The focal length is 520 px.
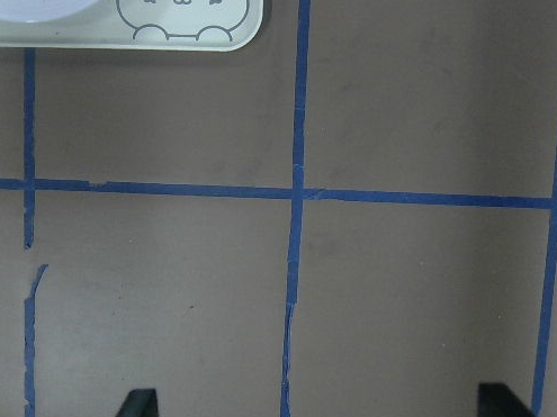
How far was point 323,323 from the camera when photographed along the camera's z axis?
19.30 inches

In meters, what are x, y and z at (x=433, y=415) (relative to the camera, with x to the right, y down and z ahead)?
(0.148, 0.198, 0.499)

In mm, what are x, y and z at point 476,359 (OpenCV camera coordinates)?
(187, 142, 494)

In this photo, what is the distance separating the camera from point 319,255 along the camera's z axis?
48.4 centimetres

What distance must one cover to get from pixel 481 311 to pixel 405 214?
11.7cm

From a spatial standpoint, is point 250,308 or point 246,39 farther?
point 250,308

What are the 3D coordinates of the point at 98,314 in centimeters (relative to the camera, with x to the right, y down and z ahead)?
(-16.7, 9.8, 48.5)

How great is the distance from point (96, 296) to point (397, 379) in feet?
0.96

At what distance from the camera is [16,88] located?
18.37 inches

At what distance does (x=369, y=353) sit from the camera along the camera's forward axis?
49.3cm

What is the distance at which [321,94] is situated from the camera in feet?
1.54

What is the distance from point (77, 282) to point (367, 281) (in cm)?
26.8

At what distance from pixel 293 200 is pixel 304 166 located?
3.2 centimetres

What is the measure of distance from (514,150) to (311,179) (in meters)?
0.19

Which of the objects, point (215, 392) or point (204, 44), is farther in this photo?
point (215, 392)

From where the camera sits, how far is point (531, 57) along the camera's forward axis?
0.47 metres

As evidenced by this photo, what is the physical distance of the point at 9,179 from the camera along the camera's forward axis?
1.548 feet

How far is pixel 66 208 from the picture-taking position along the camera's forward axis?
475mm

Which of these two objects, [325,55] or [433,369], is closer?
[325,55]

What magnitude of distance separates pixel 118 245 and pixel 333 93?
0.24 m

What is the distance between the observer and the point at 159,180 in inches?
18.69
